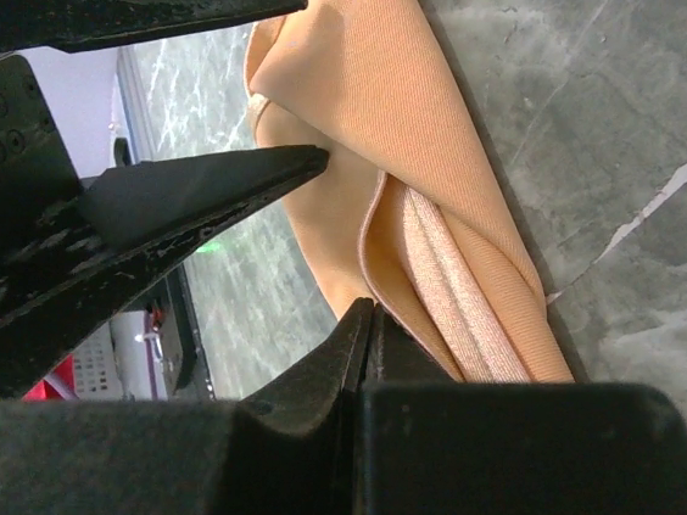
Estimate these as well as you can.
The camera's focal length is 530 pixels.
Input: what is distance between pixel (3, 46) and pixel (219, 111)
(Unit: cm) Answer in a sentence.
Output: Pixel (3, 46) and pixel (219, 111) sit about 21.3 centimeters from each other.
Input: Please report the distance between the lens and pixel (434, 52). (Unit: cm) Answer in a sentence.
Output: Pixel (434, 52) lies at roughly 12.9 centimeters from the camera.
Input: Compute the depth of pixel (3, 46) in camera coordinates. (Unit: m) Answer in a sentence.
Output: Measured from the camera, pixel (3, 46) is 0.101 meters away.
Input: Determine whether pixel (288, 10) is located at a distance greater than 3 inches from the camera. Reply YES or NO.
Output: YES
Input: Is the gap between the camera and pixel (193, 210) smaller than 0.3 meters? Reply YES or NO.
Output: YES
